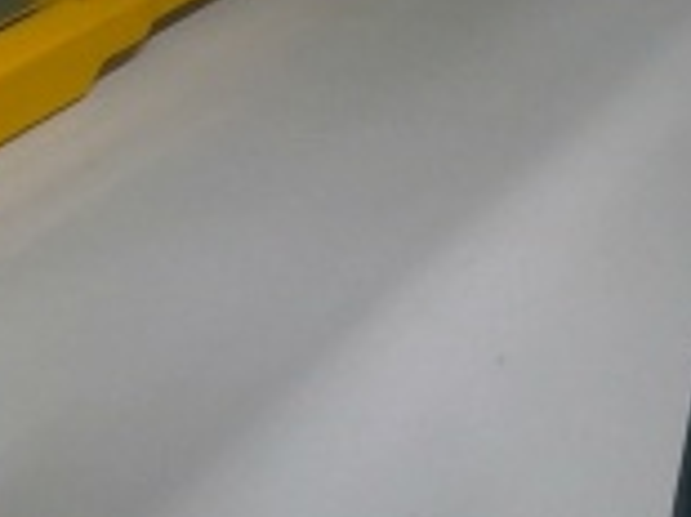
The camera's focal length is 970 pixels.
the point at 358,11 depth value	0.344 m.
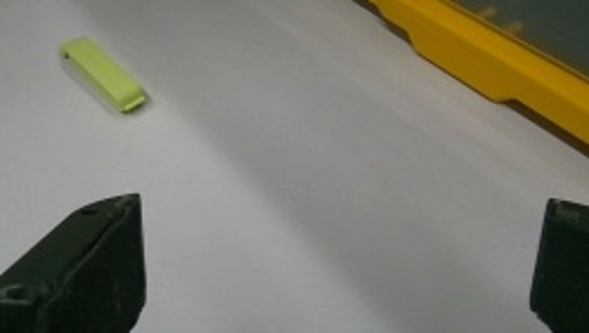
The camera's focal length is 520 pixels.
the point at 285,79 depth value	0.254 m.
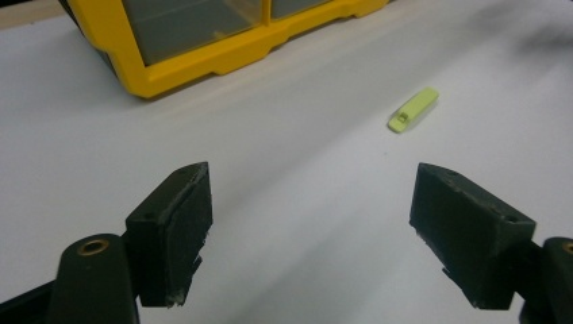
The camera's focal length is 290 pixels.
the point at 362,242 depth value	0.183 m.
